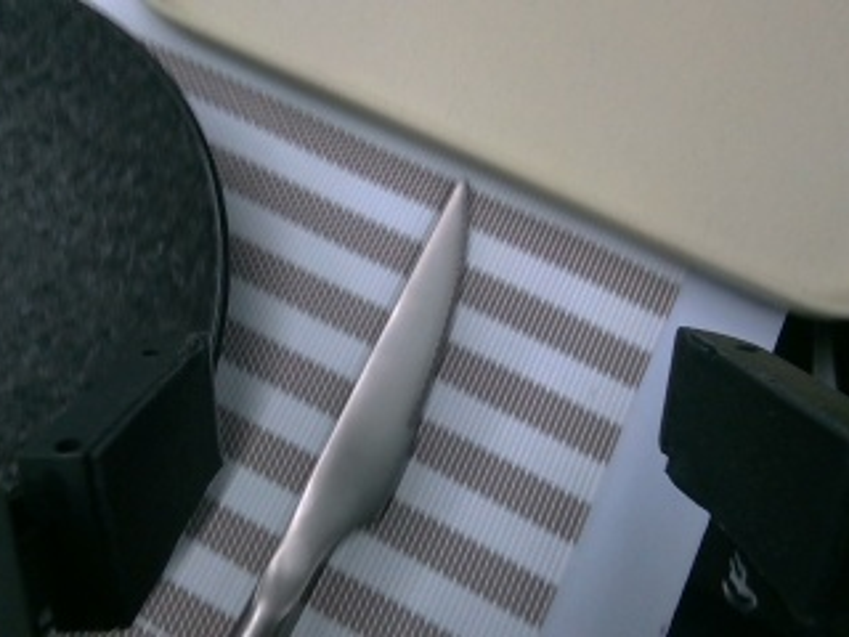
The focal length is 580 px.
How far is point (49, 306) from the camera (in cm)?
17.0
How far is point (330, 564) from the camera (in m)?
0.16
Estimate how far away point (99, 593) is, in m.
0.07
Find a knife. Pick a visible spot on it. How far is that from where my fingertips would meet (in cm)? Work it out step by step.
Where the fingertips would meet: at (444, 357), depth ≈ 11.4 cm
Knife: at (391, 386), depth ≈ 16.5 cm
Ahead = object depth - fingertip depth = 16.5 - 11.4 = 5.1 cm
Right of the fingertips ≈ -1.1 cm
Down from the fingertips ≈ 1.2 cm
Distance = √(ahead² + right² + down²) = √(5.1² + (-1.1)² + 1.2²) = 5.4 cm
